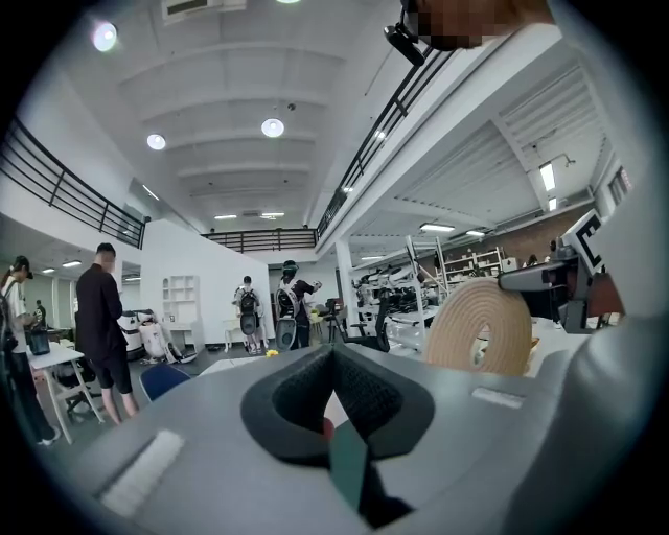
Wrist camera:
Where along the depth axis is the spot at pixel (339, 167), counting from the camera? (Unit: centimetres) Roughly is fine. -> Looks like 494 centimetres.
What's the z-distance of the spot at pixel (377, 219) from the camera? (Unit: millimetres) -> Its depth is about 3453 millimetres.
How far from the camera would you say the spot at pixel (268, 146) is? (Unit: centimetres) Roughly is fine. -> Estimated at 446 centimetres.
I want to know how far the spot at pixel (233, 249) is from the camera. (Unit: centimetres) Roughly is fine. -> Somewhere near 517 centimetres.
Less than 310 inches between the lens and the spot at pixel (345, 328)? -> Yes.
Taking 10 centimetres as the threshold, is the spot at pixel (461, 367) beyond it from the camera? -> Yes.
